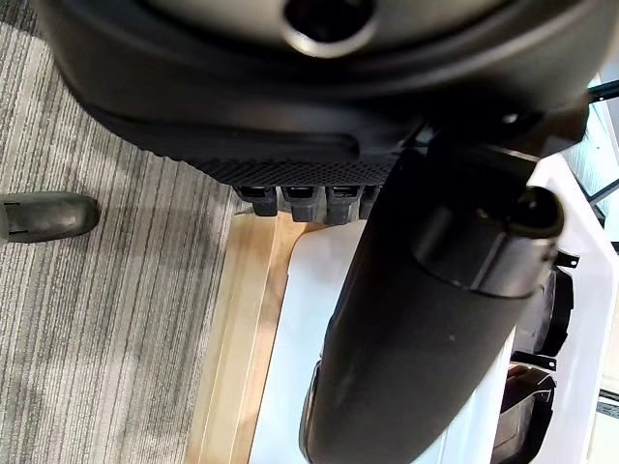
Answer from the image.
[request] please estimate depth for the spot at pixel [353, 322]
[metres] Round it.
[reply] Looks like 0.08 metres.
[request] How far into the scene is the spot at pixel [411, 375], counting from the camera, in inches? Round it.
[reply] I'd estimate 3 inches.
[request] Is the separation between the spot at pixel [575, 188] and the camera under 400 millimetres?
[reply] Yes
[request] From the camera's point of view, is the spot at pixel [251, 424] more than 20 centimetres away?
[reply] Yes
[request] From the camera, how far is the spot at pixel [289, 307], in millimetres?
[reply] 431 millimetres.
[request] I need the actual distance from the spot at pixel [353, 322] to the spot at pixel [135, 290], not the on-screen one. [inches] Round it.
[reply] Best guess: 21 inches.
